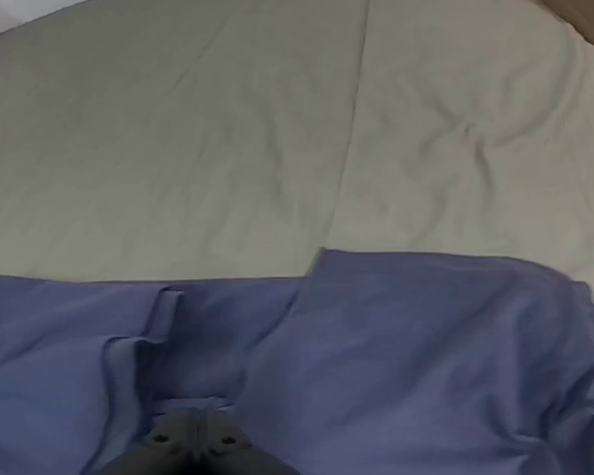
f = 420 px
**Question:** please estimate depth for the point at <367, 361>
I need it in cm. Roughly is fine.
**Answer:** Its depth is about 23 cm.

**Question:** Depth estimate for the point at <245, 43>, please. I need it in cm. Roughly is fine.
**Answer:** The depth is 54 cm.

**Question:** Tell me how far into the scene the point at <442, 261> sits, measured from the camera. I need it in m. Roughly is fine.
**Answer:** The point at <442, 261> sits about 0.28 m away.

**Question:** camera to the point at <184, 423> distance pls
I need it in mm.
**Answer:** Roughly 93 mm.

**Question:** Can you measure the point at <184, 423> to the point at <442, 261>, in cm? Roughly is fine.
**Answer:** Roughly 22 cm in a straight line.

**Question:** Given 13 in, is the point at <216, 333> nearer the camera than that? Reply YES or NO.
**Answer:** YES.

